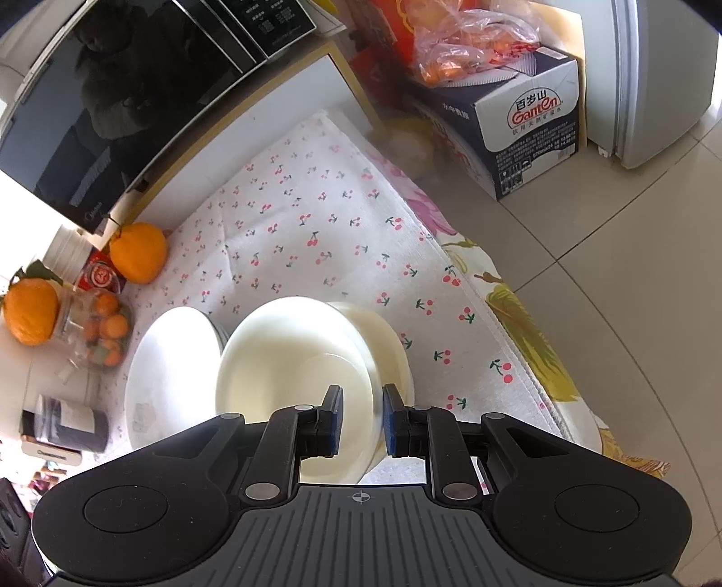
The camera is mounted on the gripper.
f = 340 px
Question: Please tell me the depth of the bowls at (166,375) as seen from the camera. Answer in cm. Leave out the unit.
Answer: 31.8

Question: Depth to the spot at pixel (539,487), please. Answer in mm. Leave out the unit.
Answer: 53

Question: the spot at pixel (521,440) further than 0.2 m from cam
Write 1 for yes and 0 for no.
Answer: 0

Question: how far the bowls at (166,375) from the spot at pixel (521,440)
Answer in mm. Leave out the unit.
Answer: 353

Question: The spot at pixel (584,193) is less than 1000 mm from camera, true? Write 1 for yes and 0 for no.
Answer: 1

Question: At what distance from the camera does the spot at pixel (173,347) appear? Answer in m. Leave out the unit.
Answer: 0.317

